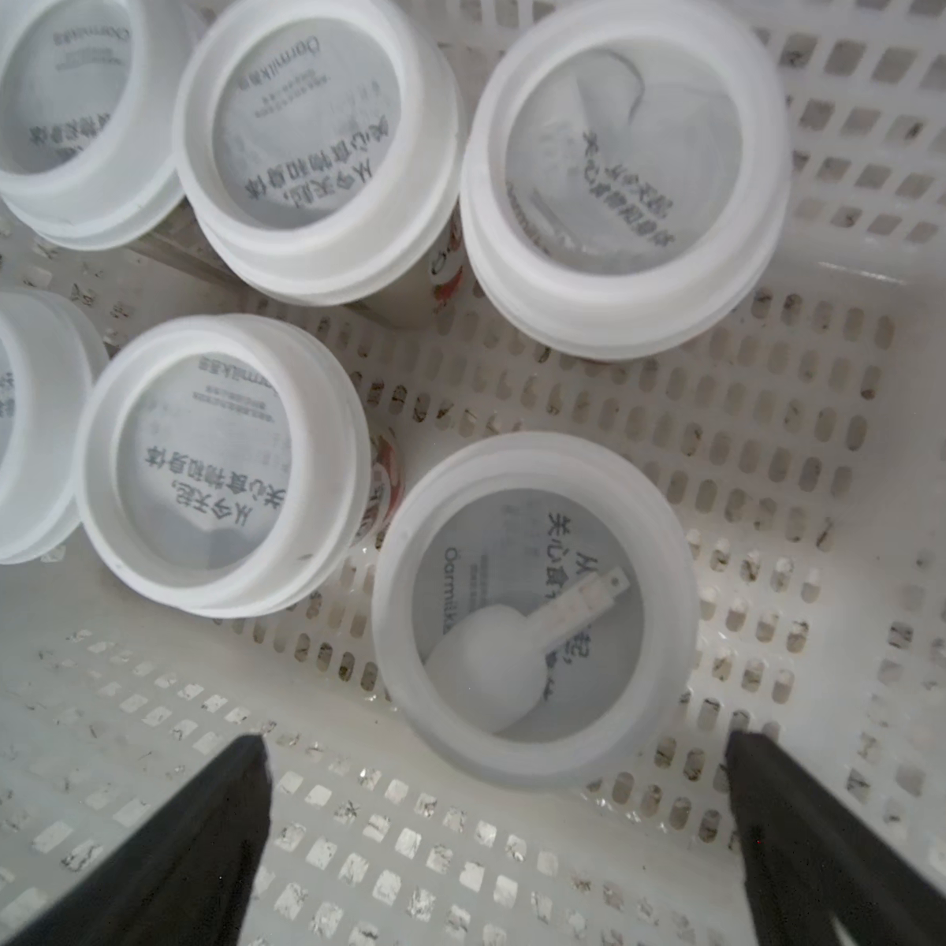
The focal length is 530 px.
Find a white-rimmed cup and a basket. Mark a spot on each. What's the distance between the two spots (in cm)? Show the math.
White-rimmed cup: at (610, 313), depth ≈ 10.5 cm
Basket: at (936, 448), depth ≈ 15.9 cm
Gap across the image ≈ 11.2 cm
Depth gap = 15.9 - 10.5 = 5.4 cm
Total distance = √(gap across the image² + depth gap²) = √(11.2² + 5.4²) = 12.4 cm
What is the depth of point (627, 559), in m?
0.107
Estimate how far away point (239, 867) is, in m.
0.089
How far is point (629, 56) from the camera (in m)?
0.110
